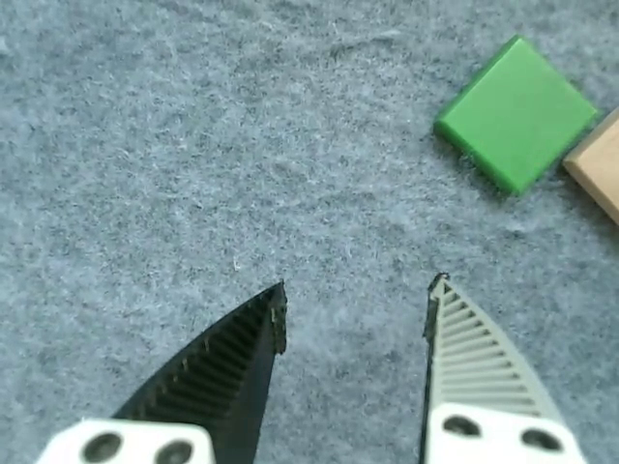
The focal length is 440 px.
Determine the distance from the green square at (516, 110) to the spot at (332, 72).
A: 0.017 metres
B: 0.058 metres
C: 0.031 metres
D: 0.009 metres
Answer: B
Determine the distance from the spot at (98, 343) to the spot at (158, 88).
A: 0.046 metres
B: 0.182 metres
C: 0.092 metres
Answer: C
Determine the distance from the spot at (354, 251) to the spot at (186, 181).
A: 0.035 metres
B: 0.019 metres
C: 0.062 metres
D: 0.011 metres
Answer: C
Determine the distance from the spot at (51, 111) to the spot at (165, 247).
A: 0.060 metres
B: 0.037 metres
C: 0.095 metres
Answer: A
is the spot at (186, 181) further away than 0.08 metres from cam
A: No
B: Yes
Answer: B
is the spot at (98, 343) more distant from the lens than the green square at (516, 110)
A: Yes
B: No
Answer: A
